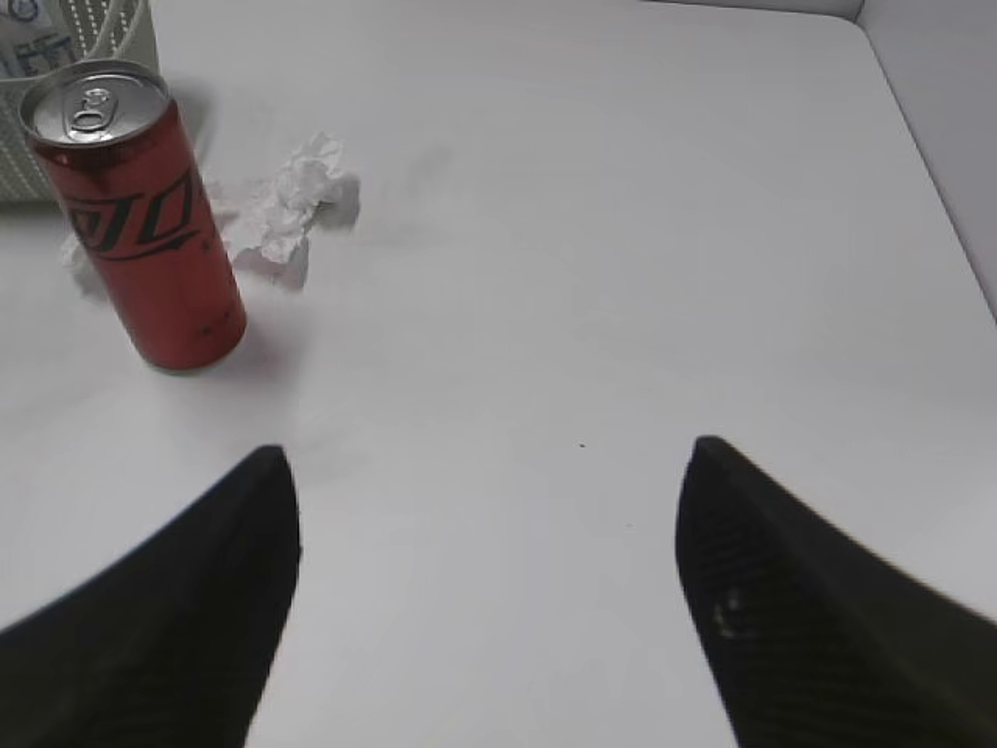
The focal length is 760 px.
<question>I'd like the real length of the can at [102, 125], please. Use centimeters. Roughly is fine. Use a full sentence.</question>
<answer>The length of the can at [102, 125] is about 14 cm.</answer>
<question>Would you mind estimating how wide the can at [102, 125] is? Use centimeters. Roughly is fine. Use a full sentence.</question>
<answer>The estimated width of the can at [102, 125] is 5 cm.</answer>
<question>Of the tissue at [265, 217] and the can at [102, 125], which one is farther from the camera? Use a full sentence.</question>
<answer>Checking the can at [102, 125] against the tissue at [265, 217], the farther from the camera turns out to be the tissue.</answer>
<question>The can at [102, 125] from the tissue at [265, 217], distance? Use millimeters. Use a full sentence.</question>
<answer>The real-world distance between the can at [102, 125] and the tissue at [265, 217] is approximately 153 mm.</answer>
